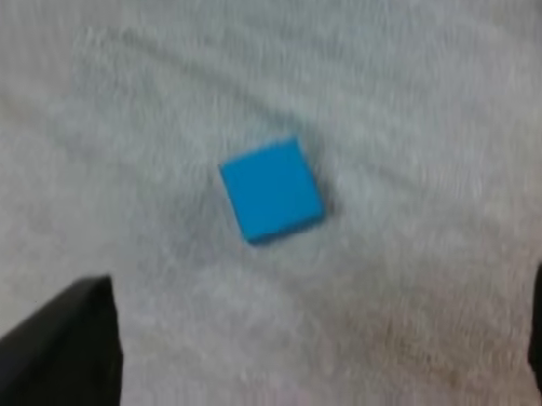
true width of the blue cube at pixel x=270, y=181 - 3.9 cm
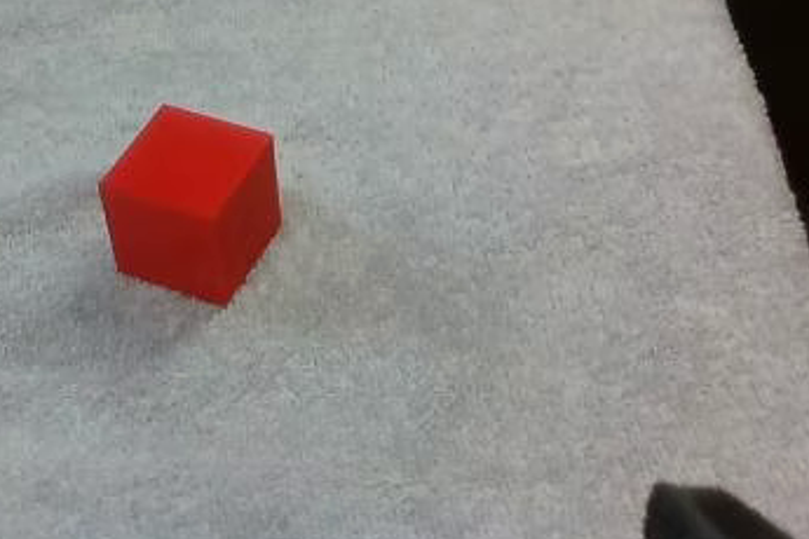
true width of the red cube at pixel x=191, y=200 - 5.8 cm
